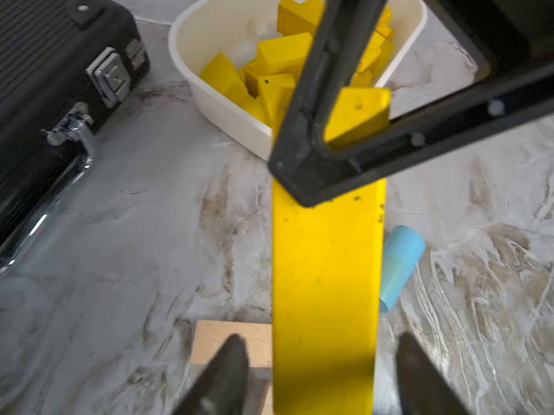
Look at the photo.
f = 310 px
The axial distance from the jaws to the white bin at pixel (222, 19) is twenty-five centimetres.
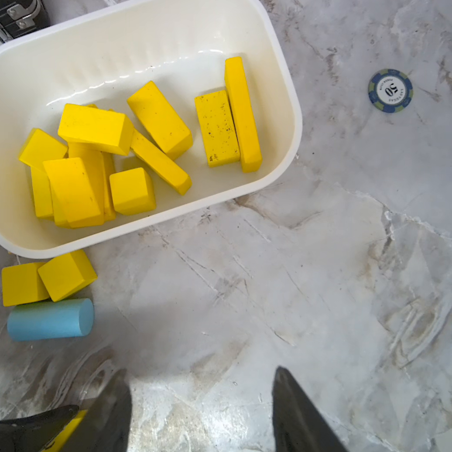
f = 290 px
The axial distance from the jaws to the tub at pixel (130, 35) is twenty-three centimetres.
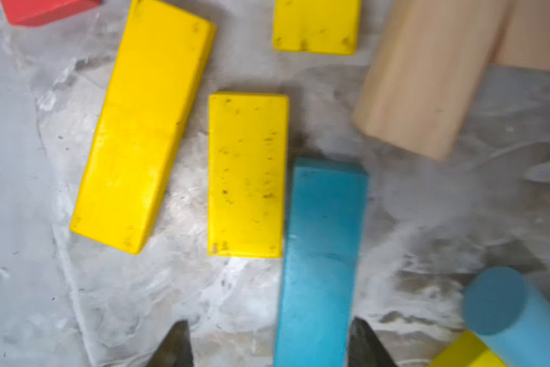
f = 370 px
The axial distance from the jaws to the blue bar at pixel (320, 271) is four centimetres.
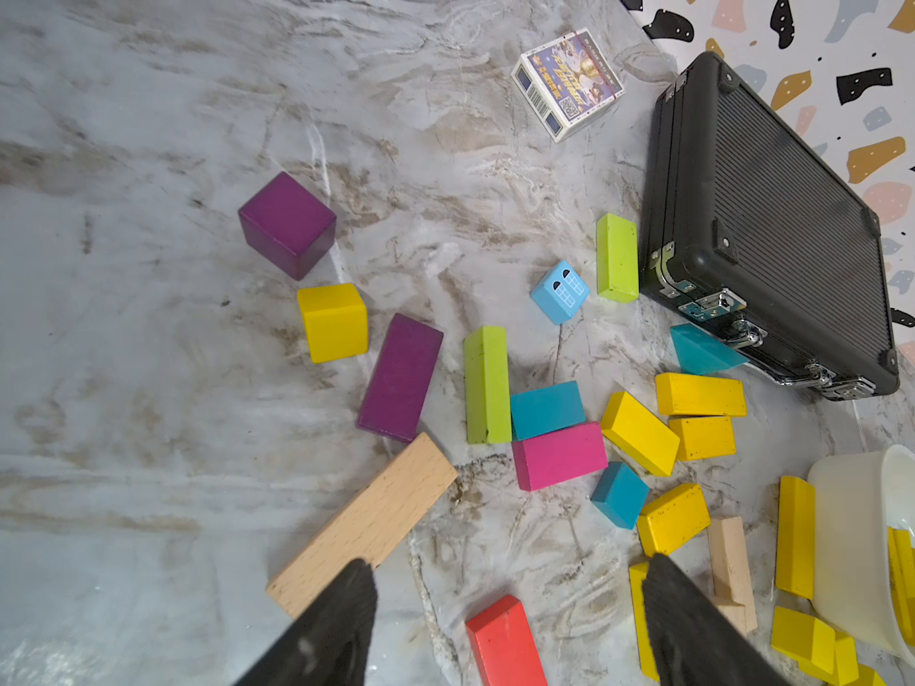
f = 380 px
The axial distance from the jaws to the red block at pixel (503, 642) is five centimetres.
